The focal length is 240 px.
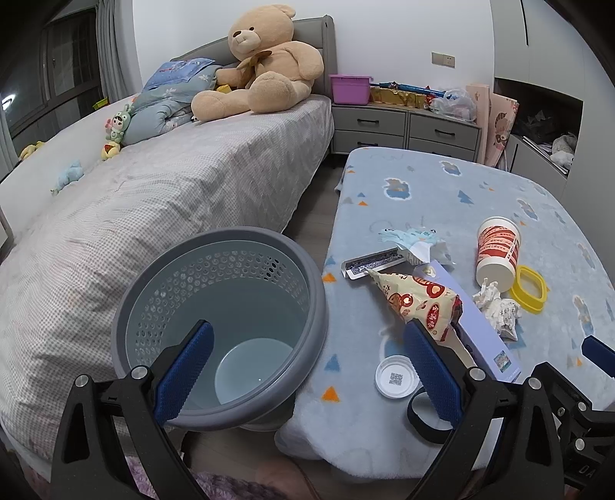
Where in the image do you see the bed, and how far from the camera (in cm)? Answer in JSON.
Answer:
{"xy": [154, 200], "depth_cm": 35.8}

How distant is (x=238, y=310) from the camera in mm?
408

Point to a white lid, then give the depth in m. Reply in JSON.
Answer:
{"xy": [397, 376], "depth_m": 0.186}

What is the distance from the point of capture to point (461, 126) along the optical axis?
39.52 inches

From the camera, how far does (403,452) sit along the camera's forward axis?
5.32 inches

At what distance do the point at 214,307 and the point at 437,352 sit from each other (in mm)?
375

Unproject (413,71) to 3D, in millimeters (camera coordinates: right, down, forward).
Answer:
(688, -1259, 1060)

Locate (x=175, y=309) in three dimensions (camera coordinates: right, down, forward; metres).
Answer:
(-0.211, 0.074, 0.327)

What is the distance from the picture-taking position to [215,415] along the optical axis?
0.474 feet

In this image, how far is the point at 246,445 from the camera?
0.46 m

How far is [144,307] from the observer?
10.58 inches

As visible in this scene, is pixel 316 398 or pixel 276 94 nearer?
pixel 316 398

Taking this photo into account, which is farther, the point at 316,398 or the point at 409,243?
the point at 409,243

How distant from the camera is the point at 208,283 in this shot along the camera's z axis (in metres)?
0.36

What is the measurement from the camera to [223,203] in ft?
1.67

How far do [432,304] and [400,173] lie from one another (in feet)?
1.28

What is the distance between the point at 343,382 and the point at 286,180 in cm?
74.0

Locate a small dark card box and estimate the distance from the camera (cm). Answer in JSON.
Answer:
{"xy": [375, 264], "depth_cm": 26.6}

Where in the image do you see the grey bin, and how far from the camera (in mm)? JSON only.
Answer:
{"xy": [219, 327], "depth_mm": 414}

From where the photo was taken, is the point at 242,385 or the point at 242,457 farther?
the point at 242,457

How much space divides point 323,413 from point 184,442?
60.5 centimetres
